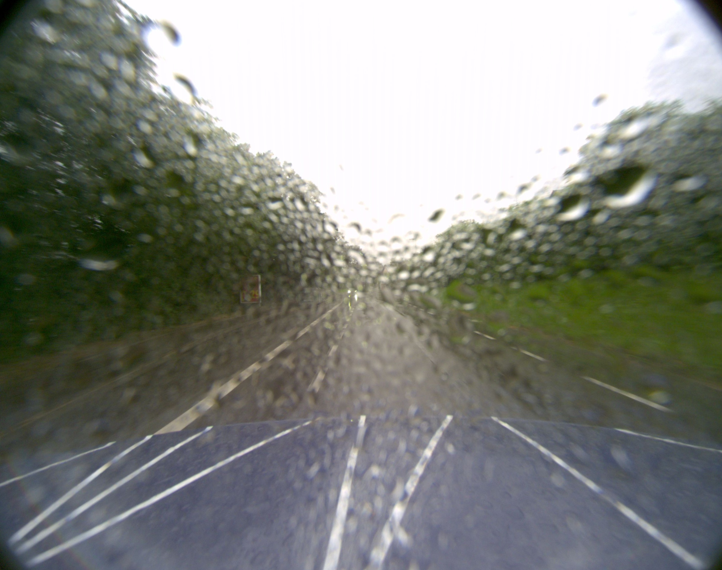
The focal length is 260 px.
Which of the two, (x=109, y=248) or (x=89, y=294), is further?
(x=109, y=248)

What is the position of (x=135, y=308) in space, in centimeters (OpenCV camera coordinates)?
(-737, 76, 847)

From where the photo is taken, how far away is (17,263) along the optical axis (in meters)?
5.45

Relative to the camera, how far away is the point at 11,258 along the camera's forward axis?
5.01m

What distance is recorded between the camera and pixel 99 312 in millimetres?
7481

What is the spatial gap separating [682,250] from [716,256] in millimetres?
601

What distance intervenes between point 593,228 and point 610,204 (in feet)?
2.37

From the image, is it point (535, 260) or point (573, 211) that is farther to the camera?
point (535, 260)

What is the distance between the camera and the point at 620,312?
19.9 feet

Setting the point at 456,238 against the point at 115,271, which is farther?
the point at 456,238

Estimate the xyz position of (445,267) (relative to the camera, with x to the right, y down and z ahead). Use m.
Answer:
(7.30, -1.52, 21.93)

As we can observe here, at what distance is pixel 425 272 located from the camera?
1089 inches

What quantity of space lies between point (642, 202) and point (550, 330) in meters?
3.92

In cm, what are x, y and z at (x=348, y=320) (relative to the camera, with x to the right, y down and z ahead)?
(-60, 176, 1255)

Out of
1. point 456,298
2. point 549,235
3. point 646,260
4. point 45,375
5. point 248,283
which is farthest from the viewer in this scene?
point 248,283

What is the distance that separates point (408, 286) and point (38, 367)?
39.3 meters

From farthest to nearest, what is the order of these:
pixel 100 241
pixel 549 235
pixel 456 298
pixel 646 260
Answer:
pixel 456 298
pixel 549 235
pixel 100 241
pixel 646 260

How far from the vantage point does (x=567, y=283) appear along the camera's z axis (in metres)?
8.64

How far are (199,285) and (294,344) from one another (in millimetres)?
7680

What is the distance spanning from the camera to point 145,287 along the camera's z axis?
933cm

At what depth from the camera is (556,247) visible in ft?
31.4

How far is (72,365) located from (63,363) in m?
0.41

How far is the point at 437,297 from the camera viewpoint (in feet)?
61.2
